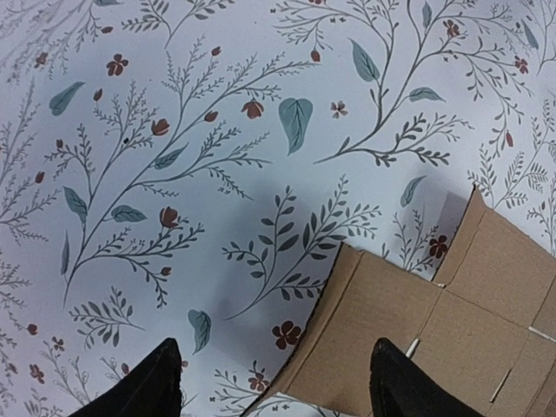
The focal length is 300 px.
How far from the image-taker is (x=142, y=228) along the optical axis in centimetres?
15.8

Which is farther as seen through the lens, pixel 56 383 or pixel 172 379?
pixel 56 383

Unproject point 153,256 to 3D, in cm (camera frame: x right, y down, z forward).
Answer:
(-7.0, 3.0, 15.8)

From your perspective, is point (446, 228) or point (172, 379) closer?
point (172, 379)

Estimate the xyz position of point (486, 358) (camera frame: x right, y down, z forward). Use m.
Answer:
(0.152, 0.111, 0.156)

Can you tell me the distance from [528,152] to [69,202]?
1.072 feet

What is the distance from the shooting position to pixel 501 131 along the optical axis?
16.7 centimetres

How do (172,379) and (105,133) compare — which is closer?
(172,379)

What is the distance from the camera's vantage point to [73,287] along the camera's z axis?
6.10 inches

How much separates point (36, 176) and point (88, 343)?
11.8 cm

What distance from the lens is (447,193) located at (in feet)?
0.535

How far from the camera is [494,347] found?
157mm

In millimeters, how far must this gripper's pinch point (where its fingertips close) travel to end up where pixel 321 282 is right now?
71

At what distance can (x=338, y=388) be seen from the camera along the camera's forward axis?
15.4cm

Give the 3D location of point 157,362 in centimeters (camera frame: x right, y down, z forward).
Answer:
(-3.3, 4.5, 7.1)

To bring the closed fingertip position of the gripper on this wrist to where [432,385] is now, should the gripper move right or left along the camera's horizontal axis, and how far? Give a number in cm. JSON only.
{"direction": "right", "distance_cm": 3.9}

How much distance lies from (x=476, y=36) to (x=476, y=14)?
0.027 metres

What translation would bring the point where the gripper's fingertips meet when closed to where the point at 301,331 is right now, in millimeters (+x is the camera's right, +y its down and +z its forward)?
(14, 20, 65)

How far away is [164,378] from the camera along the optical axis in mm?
74

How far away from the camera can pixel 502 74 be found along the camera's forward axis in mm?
170

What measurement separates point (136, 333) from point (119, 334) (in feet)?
0.042

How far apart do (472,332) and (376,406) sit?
127 millimetres

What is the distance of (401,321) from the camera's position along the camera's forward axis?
0.157 m

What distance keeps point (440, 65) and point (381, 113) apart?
0.065 m

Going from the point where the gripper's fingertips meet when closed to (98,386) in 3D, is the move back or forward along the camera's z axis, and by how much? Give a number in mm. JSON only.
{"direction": "back", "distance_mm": 27}
